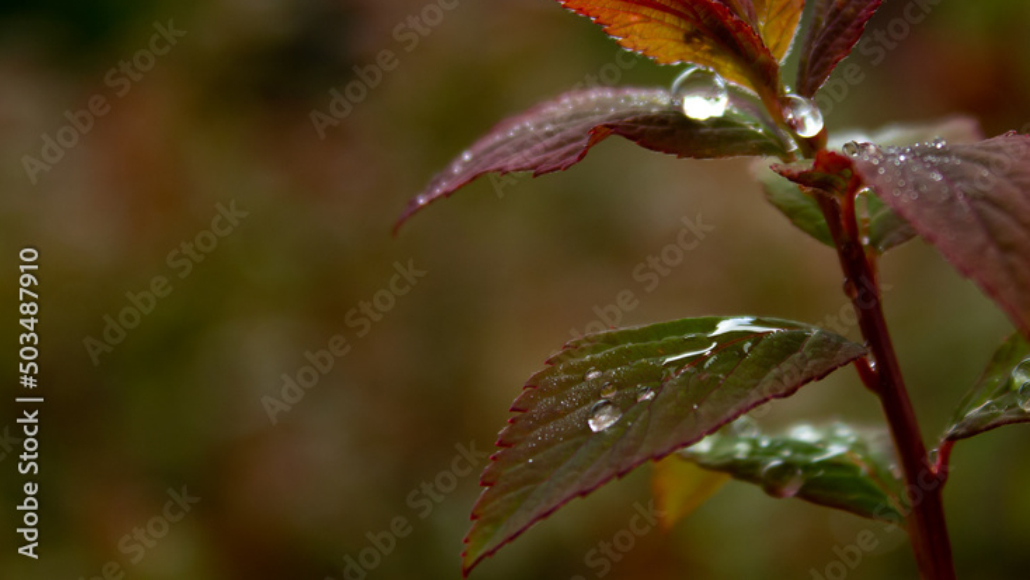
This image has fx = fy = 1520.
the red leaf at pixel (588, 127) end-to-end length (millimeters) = 26
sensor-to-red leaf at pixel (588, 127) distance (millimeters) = 102
